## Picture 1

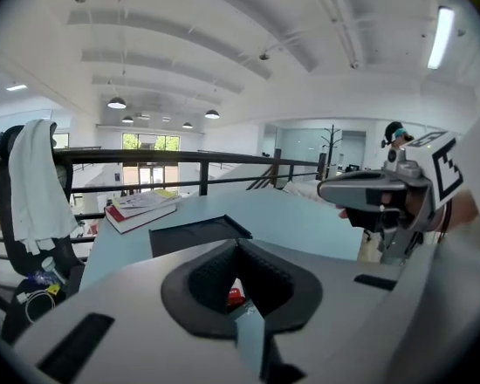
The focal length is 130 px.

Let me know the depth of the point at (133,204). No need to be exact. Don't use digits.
forty-six centimetres
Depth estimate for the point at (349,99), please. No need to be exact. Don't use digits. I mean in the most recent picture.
two hundred thirty-five centimetres
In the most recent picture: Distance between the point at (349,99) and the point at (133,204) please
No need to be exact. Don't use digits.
four hundred fifty-one centimetres
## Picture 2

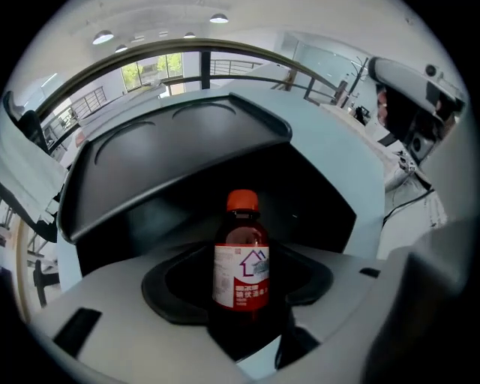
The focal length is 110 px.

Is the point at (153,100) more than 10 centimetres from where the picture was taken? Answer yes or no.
yes
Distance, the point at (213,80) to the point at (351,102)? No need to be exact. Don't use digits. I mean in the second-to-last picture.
four hundred sixty-two centimetres
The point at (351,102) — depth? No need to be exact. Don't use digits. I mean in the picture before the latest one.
two hundred thirty-four centimetres
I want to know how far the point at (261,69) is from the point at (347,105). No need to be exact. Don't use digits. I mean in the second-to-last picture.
two hundred eighty-seven centimetres
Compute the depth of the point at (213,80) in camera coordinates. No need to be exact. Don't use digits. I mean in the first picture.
three hundred eighty-eight centimetres
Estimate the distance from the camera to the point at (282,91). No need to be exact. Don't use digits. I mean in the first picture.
three hundred sixty-one centimetres
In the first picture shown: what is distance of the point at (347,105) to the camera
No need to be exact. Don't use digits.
two hundred forty-three centimetres
